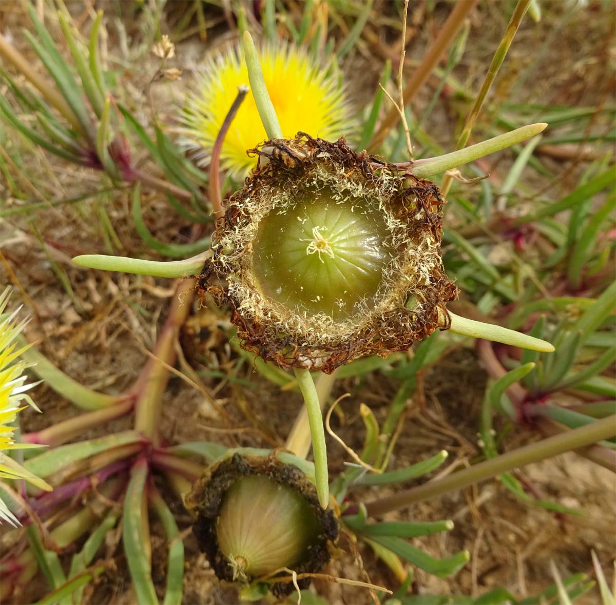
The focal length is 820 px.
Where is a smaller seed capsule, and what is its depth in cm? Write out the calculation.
Pixel: (260, 521)
Endpoints: (193, 487), (329, 555)
Apparent size = sqrt((329 - 193)**2 + (555 - 487)**2) = 152 px
Physical size ~ 3.6 cm
Distance from the camera = focal length * physical size / apparent size = 820 * 3.6 / 152 = 19.4 cm
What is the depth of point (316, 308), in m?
0.18
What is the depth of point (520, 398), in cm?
23.3
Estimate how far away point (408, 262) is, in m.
0.18
